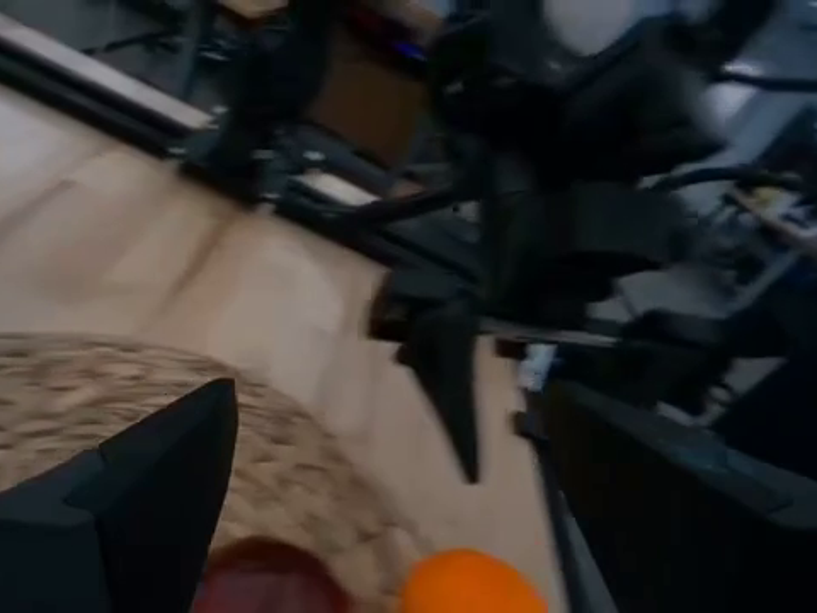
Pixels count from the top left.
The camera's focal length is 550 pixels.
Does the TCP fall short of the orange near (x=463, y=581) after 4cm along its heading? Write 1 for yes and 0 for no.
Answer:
1
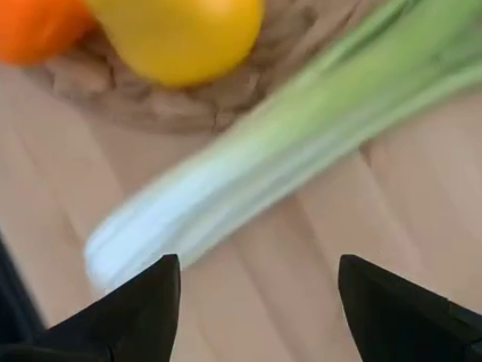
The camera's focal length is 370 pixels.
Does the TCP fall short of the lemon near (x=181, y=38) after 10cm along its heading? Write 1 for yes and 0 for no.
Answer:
0
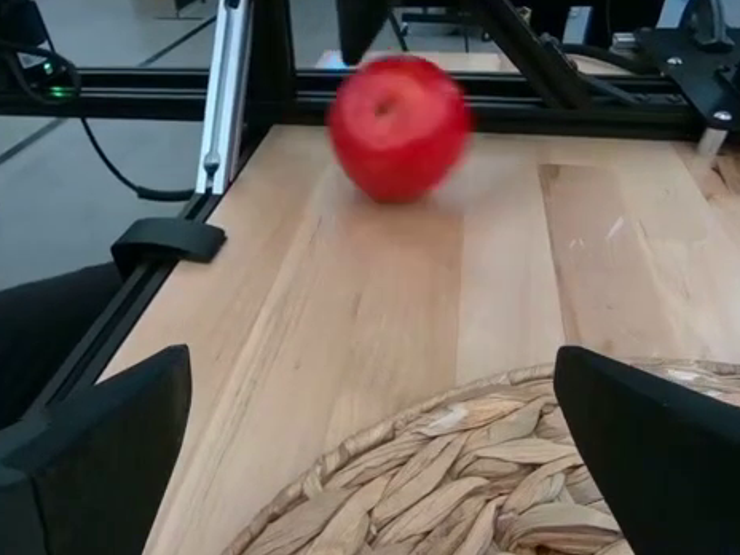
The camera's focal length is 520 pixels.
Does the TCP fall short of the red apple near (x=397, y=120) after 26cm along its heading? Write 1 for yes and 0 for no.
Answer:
0
